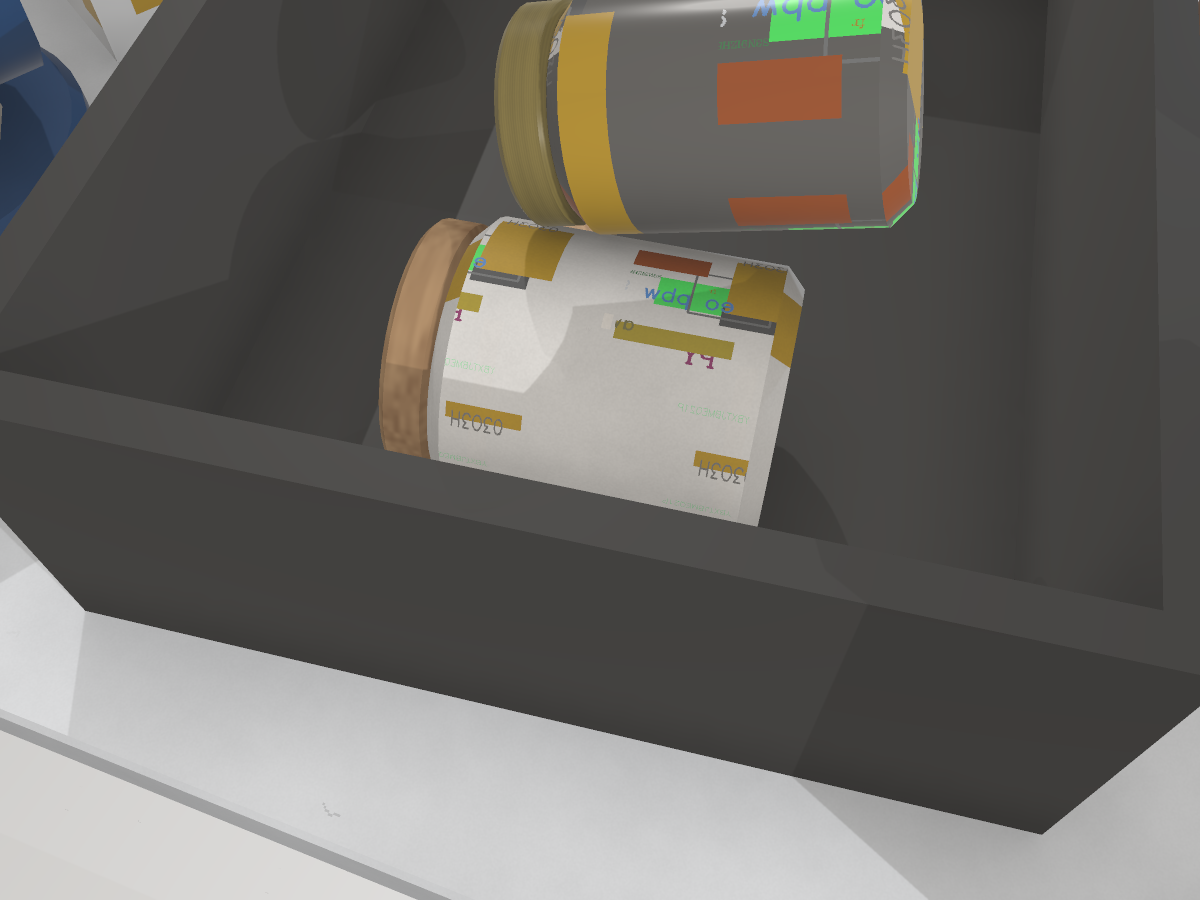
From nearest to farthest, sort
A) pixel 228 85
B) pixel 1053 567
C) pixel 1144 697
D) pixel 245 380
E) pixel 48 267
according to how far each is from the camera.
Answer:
1. pixel 1144 697
2. pixel 48 267
3. pixel 1053 567
4. pixel 228 85
5. pixel 245 380

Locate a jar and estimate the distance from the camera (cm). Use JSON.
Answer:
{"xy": [712, 113], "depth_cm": 29.1}

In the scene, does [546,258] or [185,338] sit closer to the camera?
[546,258]

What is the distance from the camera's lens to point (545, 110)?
1.015 feet

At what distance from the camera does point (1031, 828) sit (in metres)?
0.332

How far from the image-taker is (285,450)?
0.864 ft

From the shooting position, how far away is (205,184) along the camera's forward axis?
1.212ft

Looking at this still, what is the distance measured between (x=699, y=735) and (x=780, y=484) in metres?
0.098

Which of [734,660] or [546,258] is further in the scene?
[546,258]

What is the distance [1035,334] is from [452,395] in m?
0.217

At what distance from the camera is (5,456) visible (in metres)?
0.285

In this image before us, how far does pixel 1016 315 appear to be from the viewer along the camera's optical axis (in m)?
0.431

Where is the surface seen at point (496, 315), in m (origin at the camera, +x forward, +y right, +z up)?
(0.322, -0.029, 0.037)

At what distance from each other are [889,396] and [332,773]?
0.225m

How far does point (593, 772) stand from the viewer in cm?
34.4

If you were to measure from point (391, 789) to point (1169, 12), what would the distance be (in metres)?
0.323

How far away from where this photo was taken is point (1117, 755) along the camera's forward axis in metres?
0.275

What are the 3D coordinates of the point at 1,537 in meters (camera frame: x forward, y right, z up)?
(0.388, -0.199, -0.029)
